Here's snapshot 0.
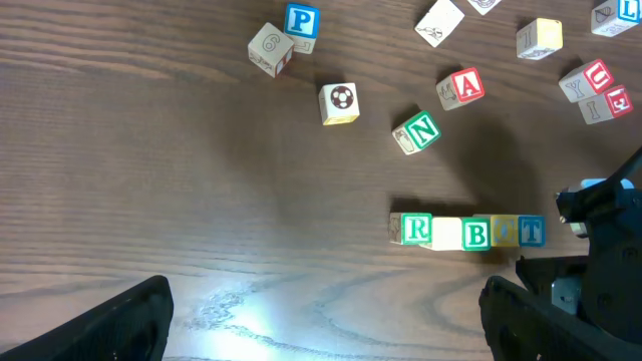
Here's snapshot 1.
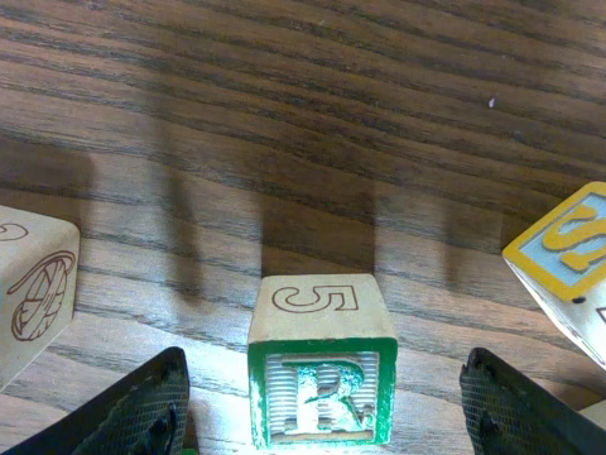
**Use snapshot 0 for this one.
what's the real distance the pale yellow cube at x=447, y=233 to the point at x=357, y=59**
It's about 19.3 centimetres.

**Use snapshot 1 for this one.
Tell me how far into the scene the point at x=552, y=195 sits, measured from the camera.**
Around 10.2 centimetres.

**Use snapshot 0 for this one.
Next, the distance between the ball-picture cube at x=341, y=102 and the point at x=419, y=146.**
The distance is about 8.4 centimetres.

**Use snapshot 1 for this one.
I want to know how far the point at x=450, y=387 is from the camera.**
Its depth is about 12.0 centimetres.

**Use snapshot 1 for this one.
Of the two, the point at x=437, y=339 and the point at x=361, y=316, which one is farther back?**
The point at x=437, y=339 lies farther out.

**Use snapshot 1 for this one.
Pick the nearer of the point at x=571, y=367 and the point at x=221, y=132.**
I'd say the point at x=221, y=132.

